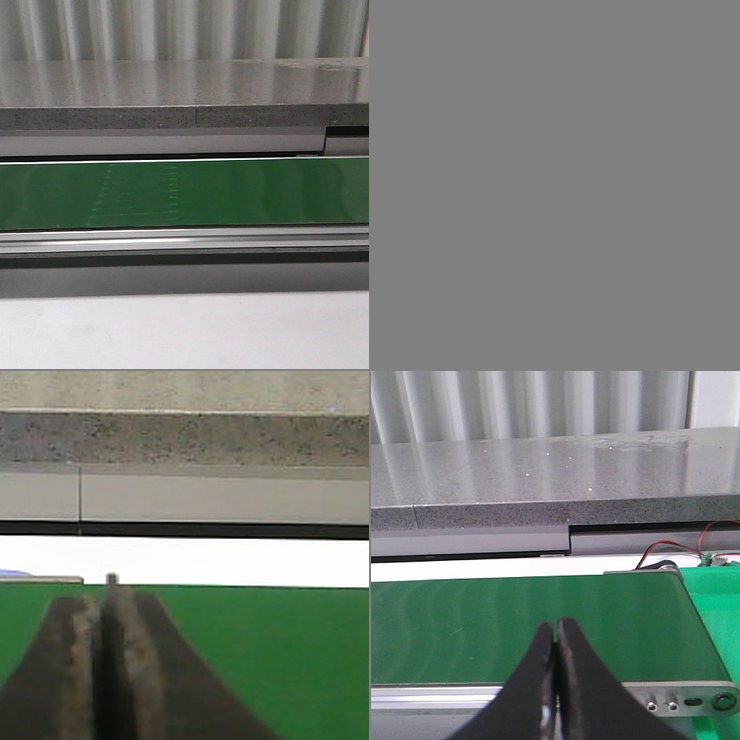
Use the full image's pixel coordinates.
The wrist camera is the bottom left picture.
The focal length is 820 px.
Question: what depth is the point at (208, 593) at
Answer in inches. Just the number.
Answer: 15.7

Question: Tell me the distance between the camera and the point at (36, 524). Answer in inches. Just the number.
Answer: 23.6

Question: How far does the camera sit from the point at (275, 487) in inches? Just the number.
Answer: 23.3

Question: Work out how far the point at (337, 499) is from the camera's viewpoint. Answer in inches. Just the number.
Answer: 23.7

